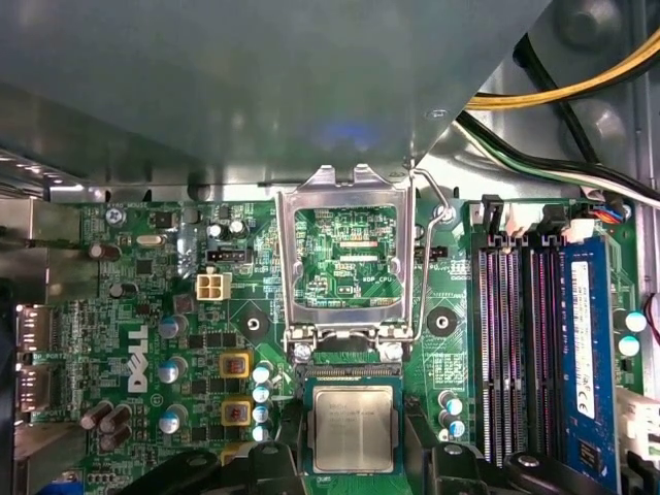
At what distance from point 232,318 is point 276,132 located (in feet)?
0.27

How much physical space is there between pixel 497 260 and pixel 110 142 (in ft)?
0.46

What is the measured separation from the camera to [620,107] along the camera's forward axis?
0.18 m

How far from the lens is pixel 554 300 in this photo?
15.6 cm

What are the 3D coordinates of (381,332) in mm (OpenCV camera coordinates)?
(20, 31, 158)

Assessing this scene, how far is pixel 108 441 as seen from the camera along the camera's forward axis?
14.9 cm

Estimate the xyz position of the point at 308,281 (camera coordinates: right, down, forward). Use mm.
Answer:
(-9, 11, 164)

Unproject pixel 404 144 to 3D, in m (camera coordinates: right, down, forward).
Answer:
(0.022, -0.032, 0.122)

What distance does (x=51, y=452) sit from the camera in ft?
0.46

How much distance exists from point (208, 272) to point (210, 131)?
0.218 feet

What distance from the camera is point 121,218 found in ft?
0.54

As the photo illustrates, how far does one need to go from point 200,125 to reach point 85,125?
3.0cm

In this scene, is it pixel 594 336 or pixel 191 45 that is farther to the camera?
pixel 594 336

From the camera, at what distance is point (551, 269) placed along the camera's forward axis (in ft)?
0.51

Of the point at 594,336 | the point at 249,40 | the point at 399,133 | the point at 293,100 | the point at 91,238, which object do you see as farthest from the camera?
the point at 91,238

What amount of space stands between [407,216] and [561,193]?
0.08 metres

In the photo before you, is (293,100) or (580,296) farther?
(580,296)

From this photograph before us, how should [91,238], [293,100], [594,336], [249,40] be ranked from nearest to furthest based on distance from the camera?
[249,40]
[293,100]
[594,336]
[91,238]

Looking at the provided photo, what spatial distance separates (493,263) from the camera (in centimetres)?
16.0

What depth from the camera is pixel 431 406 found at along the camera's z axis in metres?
0.16

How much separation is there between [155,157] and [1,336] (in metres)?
0.07

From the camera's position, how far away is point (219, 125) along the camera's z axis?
0.10 m

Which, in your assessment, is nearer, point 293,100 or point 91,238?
point 293,100
